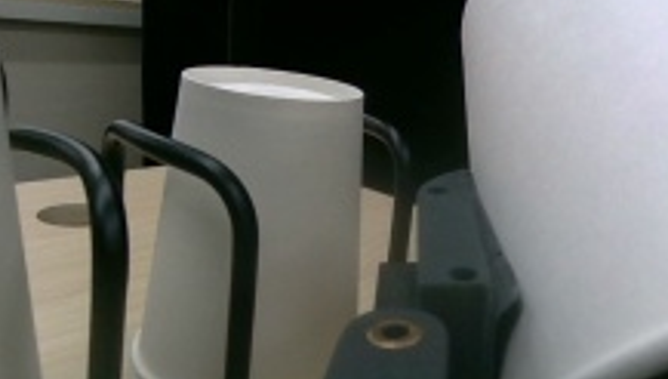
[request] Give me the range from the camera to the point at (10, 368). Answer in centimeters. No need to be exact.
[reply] 15 centimeters.
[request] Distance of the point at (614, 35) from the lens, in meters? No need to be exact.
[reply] 0.08 meters.
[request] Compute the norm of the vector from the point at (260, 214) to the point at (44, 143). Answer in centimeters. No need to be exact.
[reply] 5 centimeters.
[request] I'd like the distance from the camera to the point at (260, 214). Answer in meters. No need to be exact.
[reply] 0.19 meters.
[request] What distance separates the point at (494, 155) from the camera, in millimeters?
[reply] 97 millimeters.
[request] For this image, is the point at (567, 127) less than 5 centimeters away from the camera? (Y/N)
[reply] N.
